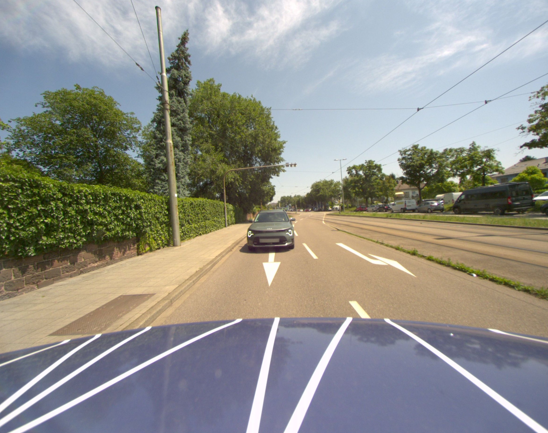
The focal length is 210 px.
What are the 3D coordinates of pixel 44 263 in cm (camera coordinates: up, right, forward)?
(-101, -499, 478)

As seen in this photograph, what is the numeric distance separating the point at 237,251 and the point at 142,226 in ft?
11.9

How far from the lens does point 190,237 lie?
39.8 feet

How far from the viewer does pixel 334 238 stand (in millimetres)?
12935

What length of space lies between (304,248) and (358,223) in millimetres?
13681

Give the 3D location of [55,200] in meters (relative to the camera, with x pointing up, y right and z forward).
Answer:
(0.37, -4.79, 4.78)

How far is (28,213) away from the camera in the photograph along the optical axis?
4.29m

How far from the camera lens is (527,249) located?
7010 millimetres

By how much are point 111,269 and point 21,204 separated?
309 cm

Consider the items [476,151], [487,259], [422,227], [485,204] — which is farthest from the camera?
[476,151]

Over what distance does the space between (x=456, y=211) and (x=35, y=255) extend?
97.8 ft

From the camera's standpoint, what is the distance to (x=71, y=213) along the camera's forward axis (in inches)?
202

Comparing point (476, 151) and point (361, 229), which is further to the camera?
point (476, 151)

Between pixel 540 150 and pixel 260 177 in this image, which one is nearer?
pixel 540 150

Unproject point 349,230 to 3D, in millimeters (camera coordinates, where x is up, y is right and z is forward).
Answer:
(-1033, 5804, 16334)

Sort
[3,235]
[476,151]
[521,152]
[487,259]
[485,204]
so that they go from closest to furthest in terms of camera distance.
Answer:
[3,235] < [487,259] < [521,152] < [485,204] < [476,151]

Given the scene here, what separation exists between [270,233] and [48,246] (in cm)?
555

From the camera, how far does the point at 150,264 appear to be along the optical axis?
703cm

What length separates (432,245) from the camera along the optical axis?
28.9 ft

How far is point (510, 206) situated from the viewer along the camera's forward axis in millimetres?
16924

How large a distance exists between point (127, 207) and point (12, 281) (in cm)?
311

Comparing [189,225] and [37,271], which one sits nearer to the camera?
[37,271]

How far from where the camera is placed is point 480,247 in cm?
773
